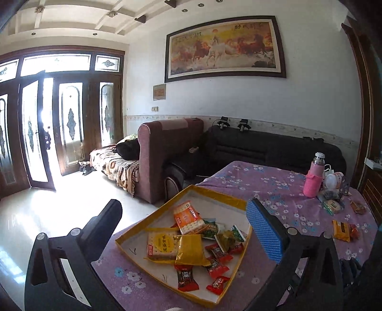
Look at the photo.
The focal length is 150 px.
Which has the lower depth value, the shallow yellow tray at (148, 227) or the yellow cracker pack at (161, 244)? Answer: The yellow cracker pack is closer.
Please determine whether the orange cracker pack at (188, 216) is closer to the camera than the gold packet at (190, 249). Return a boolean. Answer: false
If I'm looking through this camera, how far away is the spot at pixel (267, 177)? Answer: 64.1 cm, roughly.
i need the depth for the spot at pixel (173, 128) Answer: 155.9 cm.
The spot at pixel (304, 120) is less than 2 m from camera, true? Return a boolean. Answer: true
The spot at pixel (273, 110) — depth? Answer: Looks like 148.7 cm.
